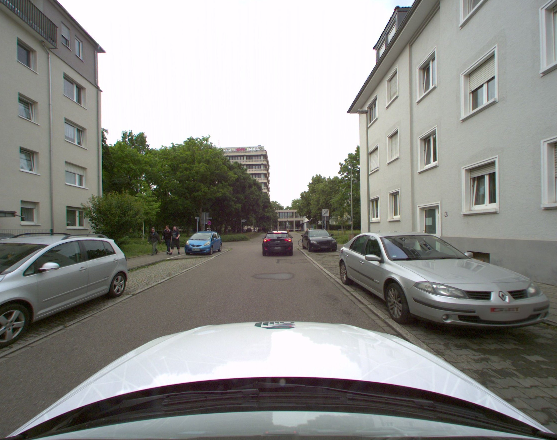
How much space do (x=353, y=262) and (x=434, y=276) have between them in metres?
2.50

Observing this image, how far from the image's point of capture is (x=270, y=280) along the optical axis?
23.2 feet

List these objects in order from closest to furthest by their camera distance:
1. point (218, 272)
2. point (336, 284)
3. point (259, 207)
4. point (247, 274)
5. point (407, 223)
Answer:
point (336, 284) < point (247, 274) < point (218, 272) < point (407, 223) < point (259, 207)

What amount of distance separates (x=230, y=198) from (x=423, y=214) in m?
29.3

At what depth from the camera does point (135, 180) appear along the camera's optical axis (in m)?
35.1

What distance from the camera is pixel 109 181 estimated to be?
28905 millimetres

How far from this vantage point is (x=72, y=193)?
1534 cm

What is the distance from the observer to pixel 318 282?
22.8 feet

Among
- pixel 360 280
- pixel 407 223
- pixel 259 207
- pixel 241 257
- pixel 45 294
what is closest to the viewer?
pixel 45 294

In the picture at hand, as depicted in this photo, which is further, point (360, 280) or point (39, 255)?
point (360, 280)

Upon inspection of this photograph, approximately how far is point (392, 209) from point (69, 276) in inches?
543

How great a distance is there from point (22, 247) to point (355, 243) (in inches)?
293

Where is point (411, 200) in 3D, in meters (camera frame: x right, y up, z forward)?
(6.15, 0.87, 11.41)

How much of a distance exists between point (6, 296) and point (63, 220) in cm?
1462

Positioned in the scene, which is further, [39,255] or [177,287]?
[177,287]

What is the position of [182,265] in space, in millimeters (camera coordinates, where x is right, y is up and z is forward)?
(-4502, -2115, 11206)

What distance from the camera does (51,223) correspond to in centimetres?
1371

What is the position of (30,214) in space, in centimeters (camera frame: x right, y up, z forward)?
(-1377, 32, 1313)

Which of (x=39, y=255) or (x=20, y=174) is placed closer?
(x=39, y=255)

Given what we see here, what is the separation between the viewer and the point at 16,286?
3.56 meters

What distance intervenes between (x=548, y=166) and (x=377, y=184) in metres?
9.22

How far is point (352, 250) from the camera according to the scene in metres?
6.11

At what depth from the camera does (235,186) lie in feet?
120
